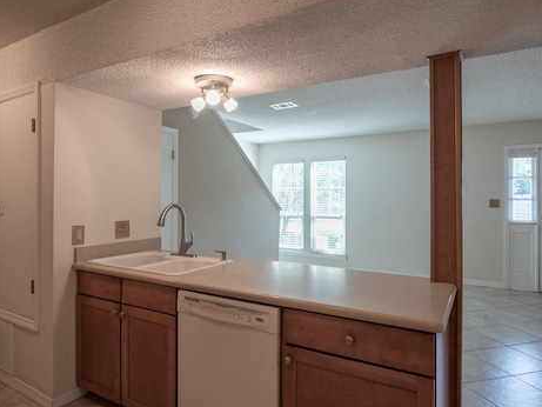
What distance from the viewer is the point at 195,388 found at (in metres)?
1.82

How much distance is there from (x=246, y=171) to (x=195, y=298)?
282 centimetres

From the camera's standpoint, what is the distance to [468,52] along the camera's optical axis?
1788 millimetres

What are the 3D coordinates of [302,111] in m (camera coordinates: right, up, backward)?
(0.39, 1.16, -4.66)

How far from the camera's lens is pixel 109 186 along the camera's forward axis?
8.09ft

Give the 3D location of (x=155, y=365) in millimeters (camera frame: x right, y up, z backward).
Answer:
(-604, -842, -1969)

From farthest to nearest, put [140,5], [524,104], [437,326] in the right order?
[524,104], [140,5], [437,326]

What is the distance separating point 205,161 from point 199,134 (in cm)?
29

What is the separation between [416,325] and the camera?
1.28 meters

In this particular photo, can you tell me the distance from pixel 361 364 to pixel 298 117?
13.1 ft

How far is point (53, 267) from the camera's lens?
2.18 m

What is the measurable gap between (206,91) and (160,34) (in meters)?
0.50

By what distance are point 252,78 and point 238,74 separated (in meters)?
0.10

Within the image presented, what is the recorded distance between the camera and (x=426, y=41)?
1.67 meters

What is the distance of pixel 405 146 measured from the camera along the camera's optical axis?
20.0ft

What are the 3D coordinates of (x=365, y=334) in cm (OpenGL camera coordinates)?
(34, -48, -140)

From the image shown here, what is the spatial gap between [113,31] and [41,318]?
173cm

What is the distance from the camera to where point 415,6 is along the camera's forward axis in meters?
1.37

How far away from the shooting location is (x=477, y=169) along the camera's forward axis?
5533 millimetres

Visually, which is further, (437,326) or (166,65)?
(166,65)

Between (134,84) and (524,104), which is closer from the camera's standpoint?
(134,84)

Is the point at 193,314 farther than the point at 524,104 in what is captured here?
No

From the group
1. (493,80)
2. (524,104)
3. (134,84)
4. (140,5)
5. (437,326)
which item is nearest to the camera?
(437,326)
